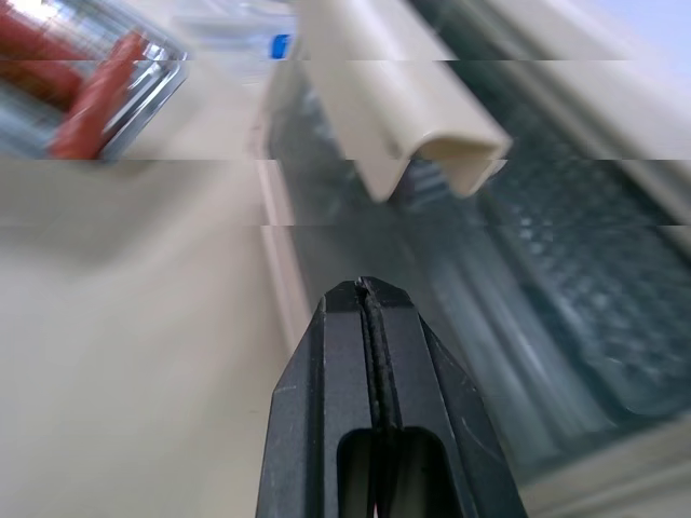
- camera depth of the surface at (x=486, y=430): 61 mm
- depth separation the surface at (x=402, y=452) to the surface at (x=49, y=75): 203 mm
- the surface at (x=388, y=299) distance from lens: 80 mm
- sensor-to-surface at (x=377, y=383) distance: 67 mm
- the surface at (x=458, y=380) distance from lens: 66 mm
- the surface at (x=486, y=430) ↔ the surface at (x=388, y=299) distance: 28 mm
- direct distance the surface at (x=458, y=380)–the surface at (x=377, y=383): 13 mm
